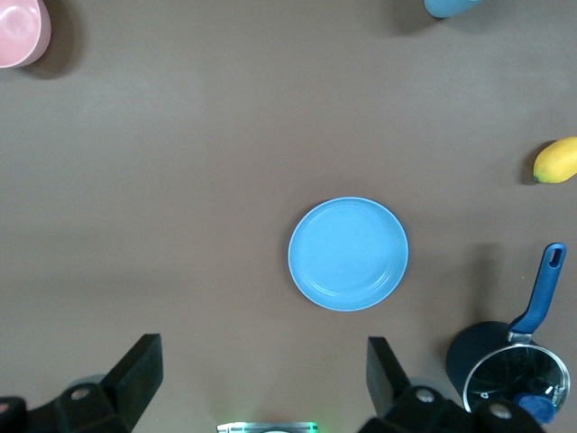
[request] Does this frame include the blue plate?
[reply] yes
